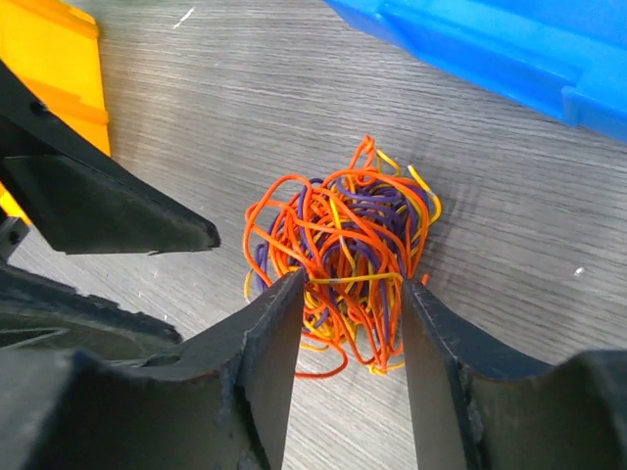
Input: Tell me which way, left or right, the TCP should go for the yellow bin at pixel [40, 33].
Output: Left
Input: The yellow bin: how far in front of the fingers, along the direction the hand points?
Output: Approximately 0.238 m
